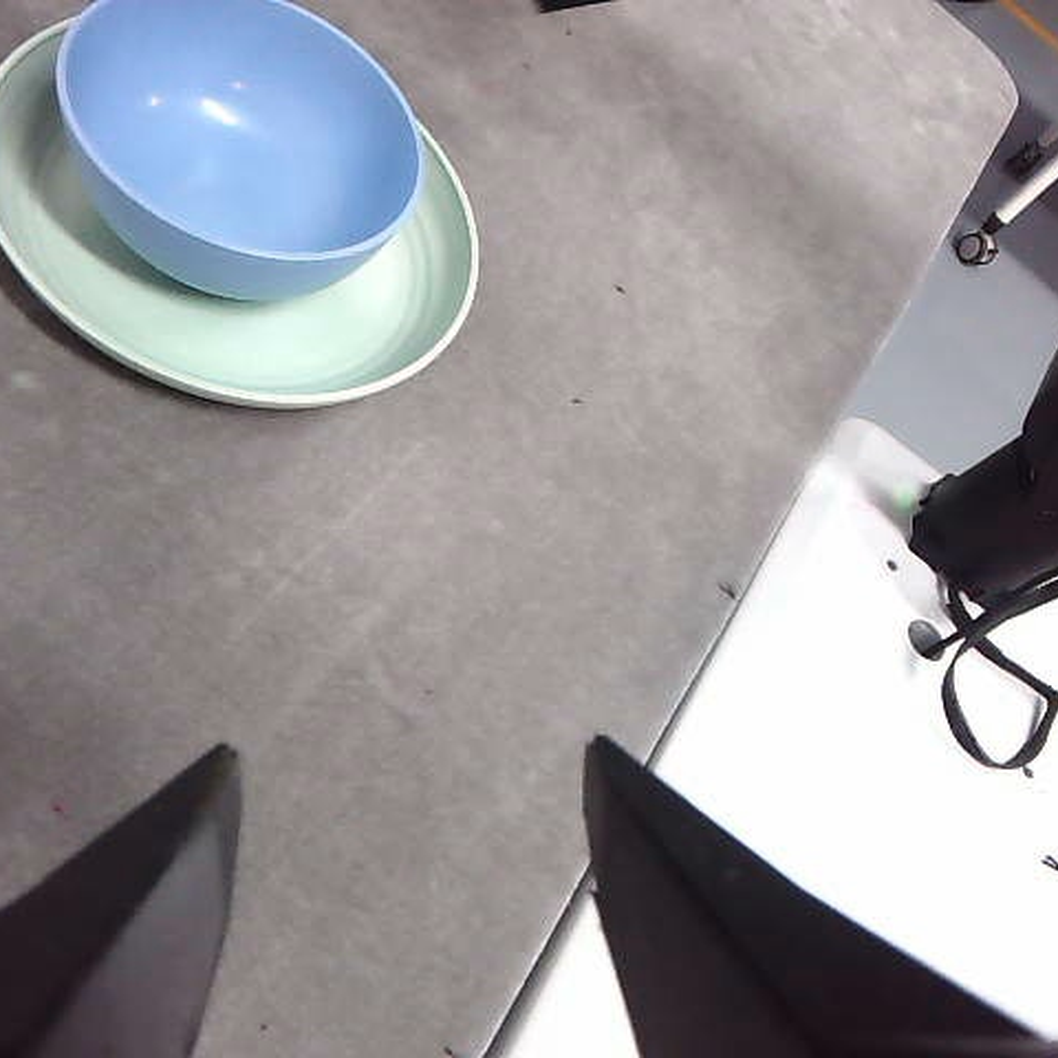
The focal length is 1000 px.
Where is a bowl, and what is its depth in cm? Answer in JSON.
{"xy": [250, 153], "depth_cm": 43.0}
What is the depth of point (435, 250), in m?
0.440
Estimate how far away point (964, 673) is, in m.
0.465
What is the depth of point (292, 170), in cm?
43.0
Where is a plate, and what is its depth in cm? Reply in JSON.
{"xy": [338, 342], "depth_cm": 41.1}
